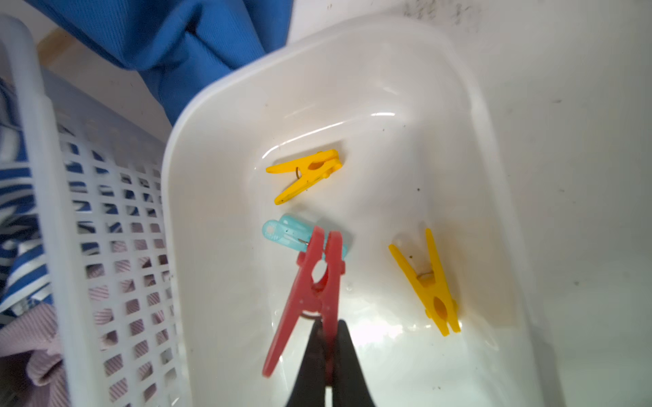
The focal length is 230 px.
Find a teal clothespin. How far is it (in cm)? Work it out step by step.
Location: (282, 232)
Edge pixels: (282, 244), (292, 217)
Apparent size = sqrt((292 - 282)^2 + (244 - 217)^2) = 29 px
True size: about 2.0 cm
Depth = focal length * true size / apparent size = 230 * 2.0 / 29 = 15.9 cm
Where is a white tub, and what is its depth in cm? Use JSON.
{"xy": [169, 169], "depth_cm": 12.5}
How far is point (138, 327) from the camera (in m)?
0.12
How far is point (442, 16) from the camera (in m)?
0.15
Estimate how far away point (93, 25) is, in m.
0.14
